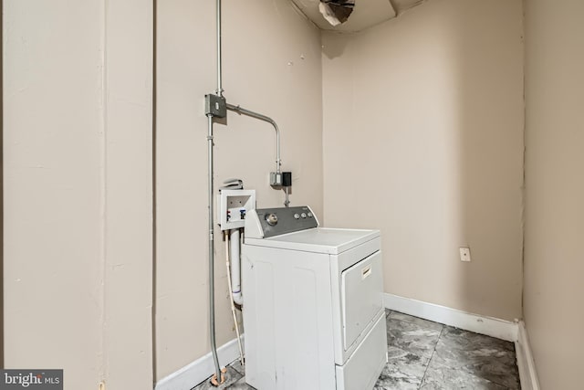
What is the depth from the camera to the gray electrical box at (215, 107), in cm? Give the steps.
Edge pixels: (215, 94), (215, 117)
Real size across the view: about 13.1 cm
Apparent size = 117 - 94 = 23 px
Focal length: about 250 px
Distance from the camera = focal length * real size / apparent size = 250 * 13.1 / 23 = 142.4 cm
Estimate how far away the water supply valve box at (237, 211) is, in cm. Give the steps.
Edge pixels: (236, 189), (236, 229)
Real size across the view: about 23.9 cm
Apparent size = 229 - 189 = 40 px
Distance from the camera = focal length * real size / apparent size = 250 * 23.9 / 40 = 149.4 cm
